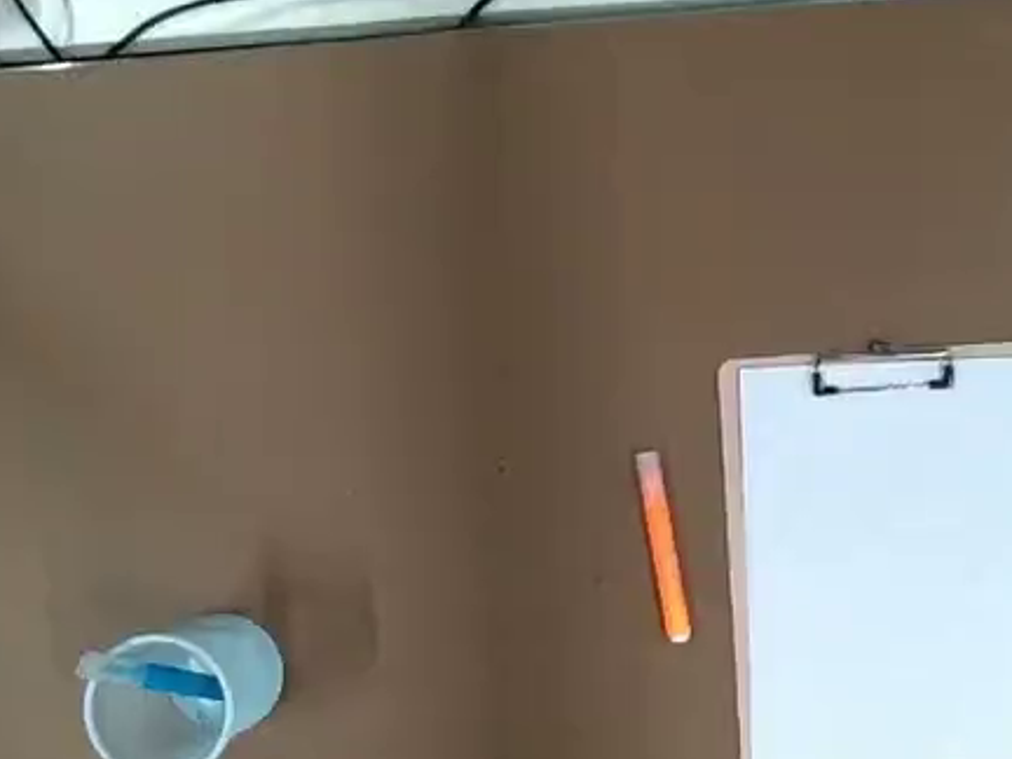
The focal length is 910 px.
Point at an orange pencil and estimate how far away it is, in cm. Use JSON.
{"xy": [659, 549], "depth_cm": 62.5}
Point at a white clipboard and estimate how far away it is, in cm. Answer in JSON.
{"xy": [898, 575], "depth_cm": 62.8}
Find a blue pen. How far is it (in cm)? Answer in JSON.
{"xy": [183, 682], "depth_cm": 55.3}
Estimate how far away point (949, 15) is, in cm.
62.0
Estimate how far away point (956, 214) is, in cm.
62.3
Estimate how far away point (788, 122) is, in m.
0.622
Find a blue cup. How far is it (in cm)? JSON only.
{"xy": [242, 668], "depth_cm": 56.7}
